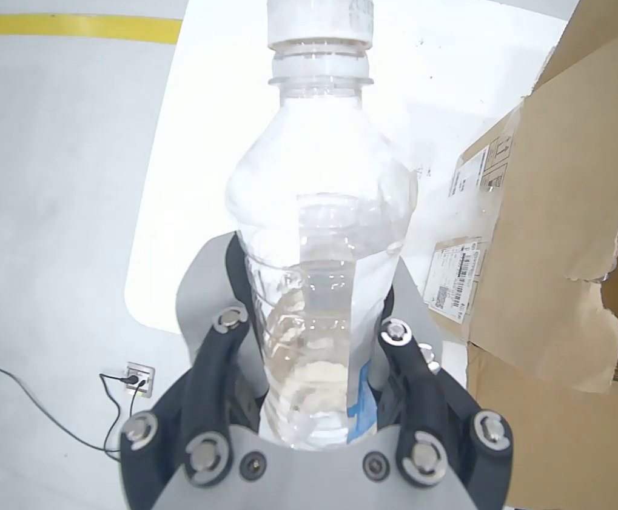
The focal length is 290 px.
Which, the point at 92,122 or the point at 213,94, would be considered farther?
the point at 92,122

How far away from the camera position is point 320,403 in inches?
4.62

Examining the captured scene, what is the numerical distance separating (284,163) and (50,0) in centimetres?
181.8

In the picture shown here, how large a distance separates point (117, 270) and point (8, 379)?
27.66 inches

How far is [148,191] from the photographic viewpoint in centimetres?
45.4

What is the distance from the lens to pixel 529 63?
0.402 m

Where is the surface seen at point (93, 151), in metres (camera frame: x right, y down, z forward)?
(-0.828, -0.399, 1.110)

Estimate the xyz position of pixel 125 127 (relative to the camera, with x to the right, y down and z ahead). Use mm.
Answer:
(-698, -483, 1101)

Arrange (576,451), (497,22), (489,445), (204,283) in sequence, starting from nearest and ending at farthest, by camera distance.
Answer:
1. (489,445)
2. (204,283)
3. (576,451)
4. (497,22)

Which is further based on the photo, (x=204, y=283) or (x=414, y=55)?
(x=414, y=55)

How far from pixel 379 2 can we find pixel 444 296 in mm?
438

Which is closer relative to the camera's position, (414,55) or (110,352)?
(414,55)

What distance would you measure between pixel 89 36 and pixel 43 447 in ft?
5.482

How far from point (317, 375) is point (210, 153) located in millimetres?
421

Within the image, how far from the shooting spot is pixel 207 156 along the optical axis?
44.7 cm

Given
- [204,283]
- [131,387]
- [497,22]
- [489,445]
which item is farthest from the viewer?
[131,387]

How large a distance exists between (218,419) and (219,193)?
41.6cm

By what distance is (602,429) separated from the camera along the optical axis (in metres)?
0.216

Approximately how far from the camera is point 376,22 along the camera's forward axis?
0.435m

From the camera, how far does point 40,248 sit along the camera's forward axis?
1129 millimetres

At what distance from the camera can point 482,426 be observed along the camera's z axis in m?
0.069

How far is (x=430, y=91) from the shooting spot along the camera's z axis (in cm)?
41.7

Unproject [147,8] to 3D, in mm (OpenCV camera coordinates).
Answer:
(-623, -944, 1080)
